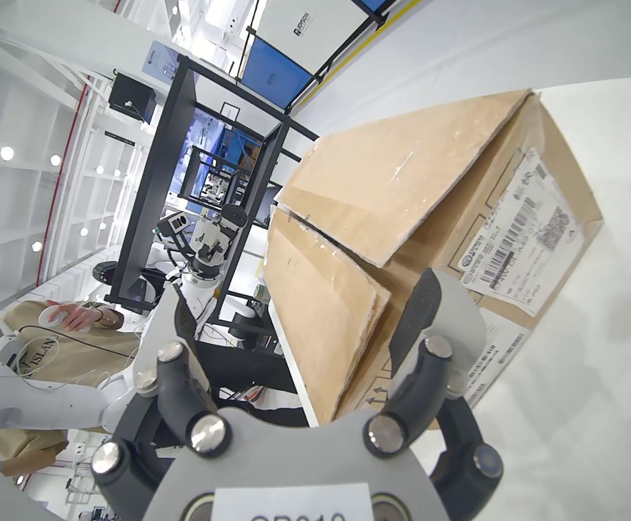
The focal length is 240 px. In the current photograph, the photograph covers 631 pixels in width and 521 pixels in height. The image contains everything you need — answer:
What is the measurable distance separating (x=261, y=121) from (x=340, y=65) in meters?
1.688

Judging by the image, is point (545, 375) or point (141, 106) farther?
point (141, 106)

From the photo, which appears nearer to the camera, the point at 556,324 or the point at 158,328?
the point at 158,328

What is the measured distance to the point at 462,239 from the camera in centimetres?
12.7

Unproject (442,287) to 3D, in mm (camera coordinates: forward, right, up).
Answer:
(85, 50, -11)

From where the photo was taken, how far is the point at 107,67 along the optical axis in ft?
9.927

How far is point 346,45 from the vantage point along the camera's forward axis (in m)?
2.465

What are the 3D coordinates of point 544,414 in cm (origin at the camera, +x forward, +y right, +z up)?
(17.1, 19.0, -12.3)

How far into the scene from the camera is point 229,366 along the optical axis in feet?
2.998

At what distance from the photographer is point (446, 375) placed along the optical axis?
0.227 feet

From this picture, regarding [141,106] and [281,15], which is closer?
[281,15]

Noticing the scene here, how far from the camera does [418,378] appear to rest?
2.70 inches

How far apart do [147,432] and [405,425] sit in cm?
7.7

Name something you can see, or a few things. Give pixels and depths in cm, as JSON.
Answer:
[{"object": "white shipping label", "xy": [527, 232], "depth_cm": 13.9}]

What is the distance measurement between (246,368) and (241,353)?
65mm

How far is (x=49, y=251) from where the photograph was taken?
4.016 meters

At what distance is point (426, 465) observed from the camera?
236mm

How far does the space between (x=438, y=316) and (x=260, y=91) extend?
4.649 metres
